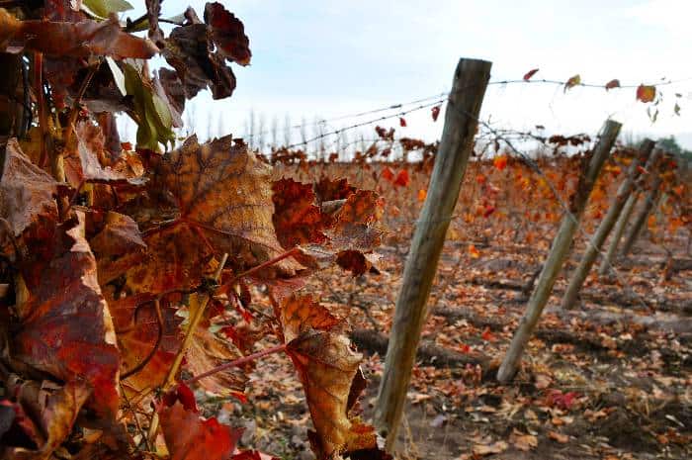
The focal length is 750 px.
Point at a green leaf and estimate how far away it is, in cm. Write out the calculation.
Pixel: (148, 112)
Edges: (129, 63), (164, 145)
Size in pixels = √((164 - 129)² + (145 - 63)²) = 89 px
True size ≈ 7.0 cm
Depth = focal length · true size / size in pixels = 750 · 7.0 / 89 = 59.0 cm
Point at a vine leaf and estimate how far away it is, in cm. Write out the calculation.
Pixel: (69, 319)
Edges: (55, 230), (103, 417)
Size in pixels = √((103 - 55)² + (417 - 230)²) = 193 px
True size ≈ 10.9 cm
Depth = focal length · true size / size in pixels = 750 · 10.9 / 193 = 42.4 cm
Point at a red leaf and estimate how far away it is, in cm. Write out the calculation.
Pixel: (83, 40)
Edges: (16, 34), (157, 47)
Size in pixels = √((157 - 16)² + (47 - 34)²) = 142 px
True size ≈ 8.2 cm
Depth = focal length · true size / size in pixels = 750 · 8.2 / 142 = 43.3 cm
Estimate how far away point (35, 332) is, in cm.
43.4
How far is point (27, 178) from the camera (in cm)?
45.3
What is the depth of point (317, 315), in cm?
60.0
